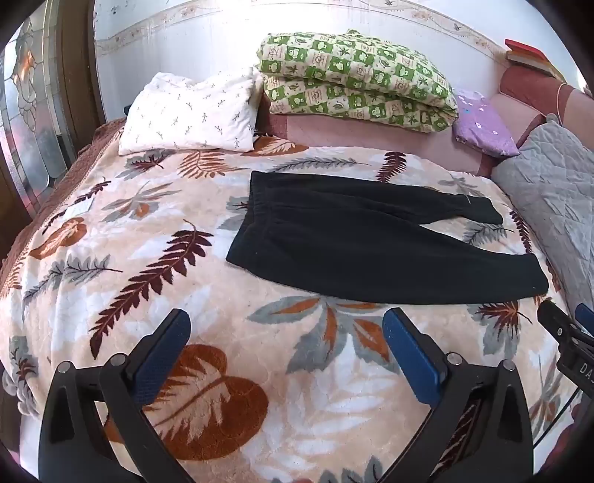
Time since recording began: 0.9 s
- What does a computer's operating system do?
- It manages the computer's hardware and lets other programs run on it.
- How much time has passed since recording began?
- 0.9 seconds have passed since recording began.
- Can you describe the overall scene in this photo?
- A bed or wide couch is covered with a cream blanket patterned with brown and grey leaves, and a pair of black pants lies flat on it. A white pillow, a folded green patterned quilt and a purple item sit along the back, with a grey quilted piece on the right. Black gripper jaws with blue pads reach in from the bottom of the view.
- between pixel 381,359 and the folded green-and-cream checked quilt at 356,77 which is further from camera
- the folded green-and-cream checked quilt at 356,77
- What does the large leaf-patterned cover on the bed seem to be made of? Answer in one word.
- Fabric
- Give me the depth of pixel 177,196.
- 0.367 meters
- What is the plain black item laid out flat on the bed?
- A pair of black pants
